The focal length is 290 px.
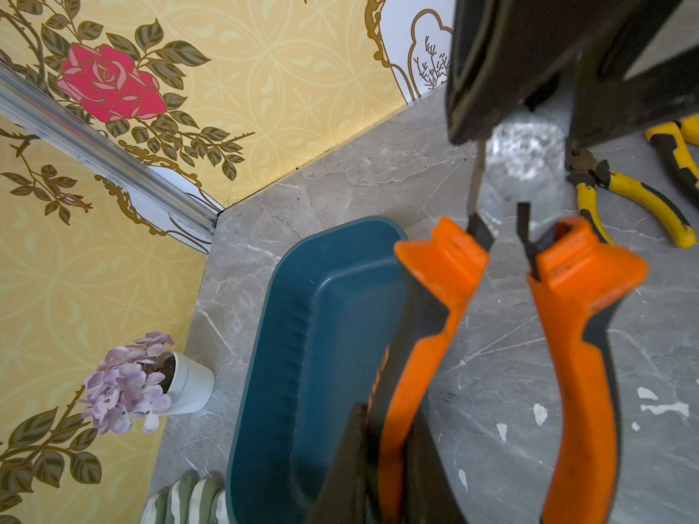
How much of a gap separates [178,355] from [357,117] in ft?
1.391

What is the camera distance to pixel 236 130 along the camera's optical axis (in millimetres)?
521

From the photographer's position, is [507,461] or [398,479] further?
[507,461]

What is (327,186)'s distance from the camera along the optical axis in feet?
1.549

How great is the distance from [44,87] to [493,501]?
28.11 inches

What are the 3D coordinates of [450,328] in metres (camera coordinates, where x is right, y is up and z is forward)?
(0.023, -0.014, 0.066)

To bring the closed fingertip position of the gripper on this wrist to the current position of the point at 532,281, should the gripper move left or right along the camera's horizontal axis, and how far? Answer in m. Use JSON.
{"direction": "right", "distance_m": 0.037}

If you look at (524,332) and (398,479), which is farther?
(524,332)

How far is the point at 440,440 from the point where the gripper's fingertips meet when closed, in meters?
0.172

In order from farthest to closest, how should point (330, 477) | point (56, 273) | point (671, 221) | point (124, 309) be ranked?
point (124, 309)
point (56, 273)
point (671, 221)
point (330, 477)

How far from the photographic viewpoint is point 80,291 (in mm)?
456

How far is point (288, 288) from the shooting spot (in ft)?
1.118

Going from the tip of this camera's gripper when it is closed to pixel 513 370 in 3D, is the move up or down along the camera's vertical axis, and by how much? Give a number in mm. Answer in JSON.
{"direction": "down", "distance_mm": 33}

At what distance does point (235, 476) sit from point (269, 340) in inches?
4.15

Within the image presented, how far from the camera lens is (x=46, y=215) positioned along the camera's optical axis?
45.4 cm

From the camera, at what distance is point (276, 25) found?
1.324 ft

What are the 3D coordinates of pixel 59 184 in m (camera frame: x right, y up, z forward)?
(-0.425, 0.109, 0.477)

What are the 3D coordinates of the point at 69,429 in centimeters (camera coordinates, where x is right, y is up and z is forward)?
(-33.7, -19.1, 40.1)

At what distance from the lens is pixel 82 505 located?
389mm

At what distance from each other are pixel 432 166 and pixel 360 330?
0.708ft

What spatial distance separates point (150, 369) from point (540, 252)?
0.403 m

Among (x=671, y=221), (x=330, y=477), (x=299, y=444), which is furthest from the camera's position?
(x=299, y=444)

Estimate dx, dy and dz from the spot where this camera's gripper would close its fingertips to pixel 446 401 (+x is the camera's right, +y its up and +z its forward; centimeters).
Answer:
(7.1, -6.1, 14.4)

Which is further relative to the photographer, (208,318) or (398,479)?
(208,318)

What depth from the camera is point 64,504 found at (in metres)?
0.379

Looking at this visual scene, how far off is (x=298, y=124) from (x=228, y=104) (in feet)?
0.362

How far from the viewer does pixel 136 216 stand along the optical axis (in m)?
0.558
